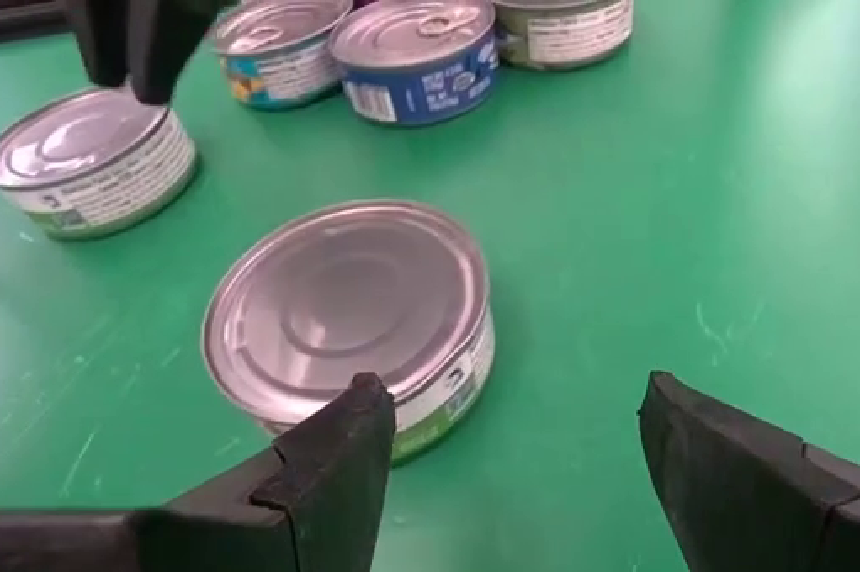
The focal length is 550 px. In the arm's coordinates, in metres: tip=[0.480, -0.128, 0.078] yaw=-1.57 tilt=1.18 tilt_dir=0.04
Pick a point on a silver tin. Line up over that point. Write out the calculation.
Silver tin: at (349, 320)
Going straight down, the gripper lands at: (526, 525)
Gap right in the picture: about -0.042 m
Gap up in the picture: about 0.038 m
Picture right, in the arm's axes = (cos(yaw), sin(yaw)) = (cos(-1.57), sin(-1.57)) = (0.001, -1.000)
Picture up, in the arm's axes = (-sin(yaw), cos(yaw)) = (1.000, 0.001)
Move = gap right * picture right + gap up * picture up = -0.042 * (0.001, -1.000) + 0.038 * (1.000, 0.001) = (0.038, 0.042) m
New position = tip + move = (0.480, -0.128) + (0.038, 0.042) = (0.518, -0.086) m
Length of the move = sqrt(0.038^2 + 0.042^2) = 0.057 m
Lined up before the move (within 0.02 m)? 0.057 >= 0.02, so no
